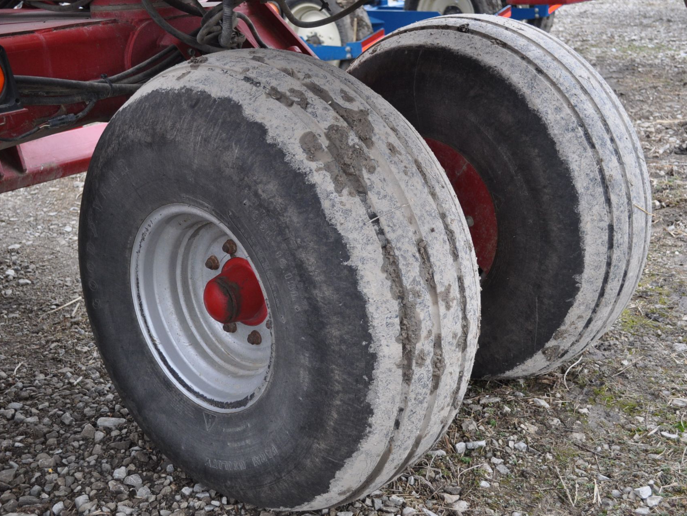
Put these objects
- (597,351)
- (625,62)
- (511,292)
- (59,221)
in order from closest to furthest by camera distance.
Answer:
(511,292), (597,351), (59,221), (625,62)

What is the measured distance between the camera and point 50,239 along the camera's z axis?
3.79 meters

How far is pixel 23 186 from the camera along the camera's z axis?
2.77m

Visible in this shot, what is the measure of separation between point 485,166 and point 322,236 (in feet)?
3.19

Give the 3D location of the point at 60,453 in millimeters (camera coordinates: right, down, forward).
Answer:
(-871, 599, 2099)

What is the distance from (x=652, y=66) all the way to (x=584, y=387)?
18.4ft

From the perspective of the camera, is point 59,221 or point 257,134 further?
point 59,221

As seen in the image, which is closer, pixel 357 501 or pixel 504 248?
pixel 357 501

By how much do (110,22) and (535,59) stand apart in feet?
4.53

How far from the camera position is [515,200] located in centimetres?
219

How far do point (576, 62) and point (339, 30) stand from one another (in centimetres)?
377

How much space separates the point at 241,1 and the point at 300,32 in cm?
409

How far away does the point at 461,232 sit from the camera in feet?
5.27

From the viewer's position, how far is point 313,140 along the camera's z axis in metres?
1.49

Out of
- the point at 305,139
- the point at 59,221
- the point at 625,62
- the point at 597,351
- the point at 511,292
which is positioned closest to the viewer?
the point at 305,139

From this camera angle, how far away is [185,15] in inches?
96.3

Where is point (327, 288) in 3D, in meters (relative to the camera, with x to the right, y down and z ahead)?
(-0.03, 0.07, 1.46)

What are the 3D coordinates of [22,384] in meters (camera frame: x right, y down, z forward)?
(-1.17, 0.46, 2.49)

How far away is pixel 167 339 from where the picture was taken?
198 centimetres

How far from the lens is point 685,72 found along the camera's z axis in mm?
6647

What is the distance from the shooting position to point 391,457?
155cm

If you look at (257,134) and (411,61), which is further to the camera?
(411,61)

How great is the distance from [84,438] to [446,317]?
4.29 feet
